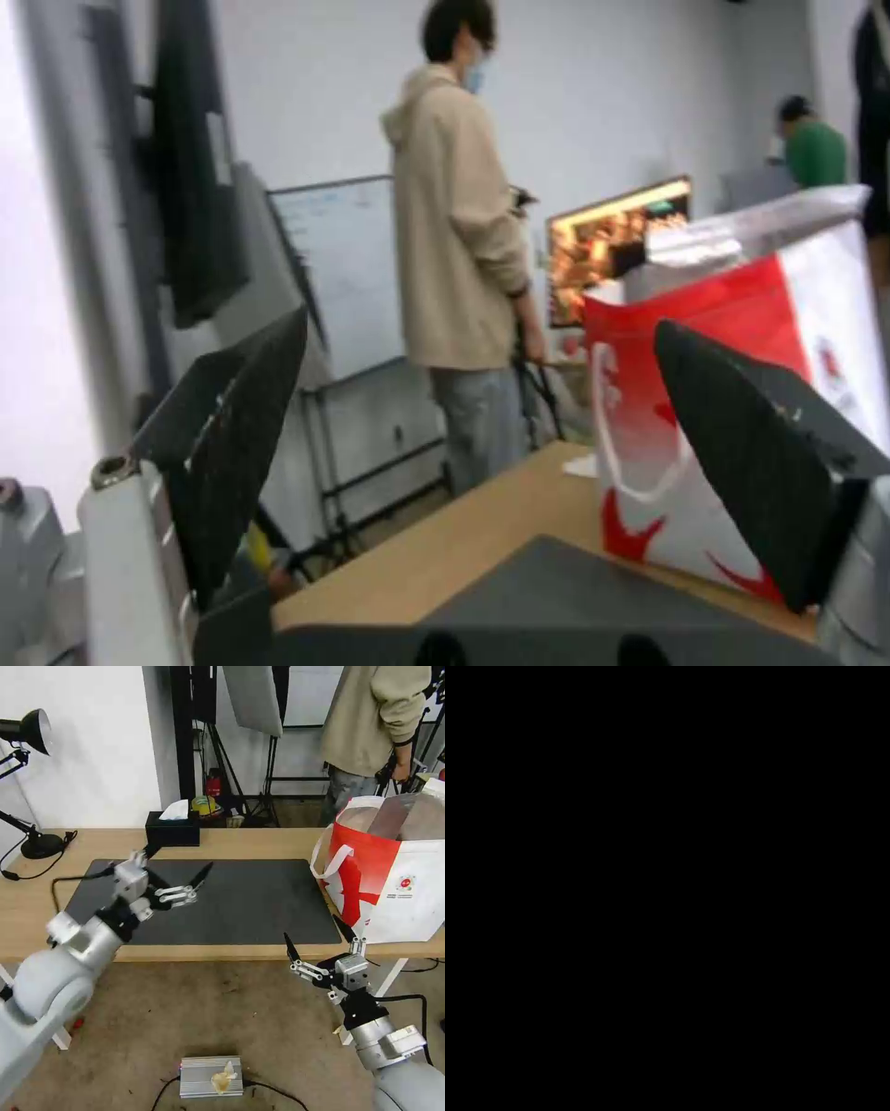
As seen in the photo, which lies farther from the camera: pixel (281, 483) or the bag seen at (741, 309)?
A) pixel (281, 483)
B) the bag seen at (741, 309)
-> A)
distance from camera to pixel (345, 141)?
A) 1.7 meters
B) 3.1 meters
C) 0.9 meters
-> B)
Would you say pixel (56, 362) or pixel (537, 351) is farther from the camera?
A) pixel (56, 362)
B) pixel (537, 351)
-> B)
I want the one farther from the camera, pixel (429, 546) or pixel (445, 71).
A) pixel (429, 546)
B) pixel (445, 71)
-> B)
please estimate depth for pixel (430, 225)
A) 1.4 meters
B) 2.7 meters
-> A)
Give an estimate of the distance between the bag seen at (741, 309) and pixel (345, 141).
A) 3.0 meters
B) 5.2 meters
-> A)
